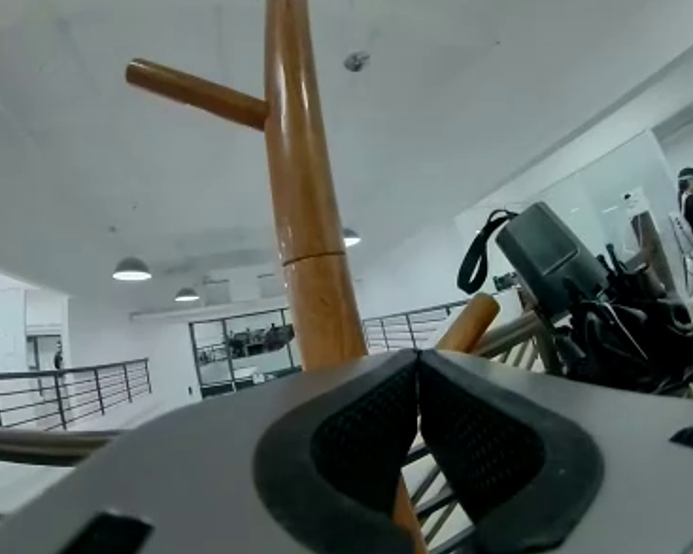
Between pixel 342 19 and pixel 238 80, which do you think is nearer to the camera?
pixel 342 19

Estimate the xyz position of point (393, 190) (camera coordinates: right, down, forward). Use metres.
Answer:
(0.709, -1.340, 4.248)

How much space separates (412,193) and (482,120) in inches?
65.89

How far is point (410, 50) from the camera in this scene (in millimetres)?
2073

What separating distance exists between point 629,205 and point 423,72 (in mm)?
2332

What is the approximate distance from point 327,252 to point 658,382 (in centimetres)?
15.5

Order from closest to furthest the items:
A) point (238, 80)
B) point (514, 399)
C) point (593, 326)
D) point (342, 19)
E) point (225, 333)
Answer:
point (514, 399), point (593, 326), point (342, 19), point (238, 80), point (225, 333)

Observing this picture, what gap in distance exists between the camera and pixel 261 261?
5.935m

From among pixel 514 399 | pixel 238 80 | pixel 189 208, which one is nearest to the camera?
pixel 514 399

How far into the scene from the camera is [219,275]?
595.2cm

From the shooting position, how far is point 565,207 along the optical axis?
130.78 inches

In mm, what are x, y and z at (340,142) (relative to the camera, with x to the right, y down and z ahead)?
(-120, -1636, 3294)

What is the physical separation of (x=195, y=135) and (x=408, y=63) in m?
2.438

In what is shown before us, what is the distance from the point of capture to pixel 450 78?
2.427 m

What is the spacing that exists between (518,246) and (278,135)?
0.131 meters

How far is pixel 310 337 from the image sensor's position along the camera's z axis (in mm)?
135

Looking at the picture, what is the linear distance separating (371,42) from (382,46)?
0.402ft

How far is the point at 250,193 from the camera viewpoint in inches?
160.91

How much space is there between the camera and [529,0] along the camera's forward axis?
1442mm

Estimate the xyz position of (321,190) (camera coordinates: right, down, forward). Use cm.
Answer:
(-1.2, -4.0, 13.1)

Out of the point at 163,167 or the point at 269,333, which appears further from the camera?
the point at 269,333

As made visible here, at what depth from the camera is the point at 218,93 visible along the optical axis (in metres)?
0.132

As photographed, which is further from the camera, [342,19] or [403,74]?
[403,74]
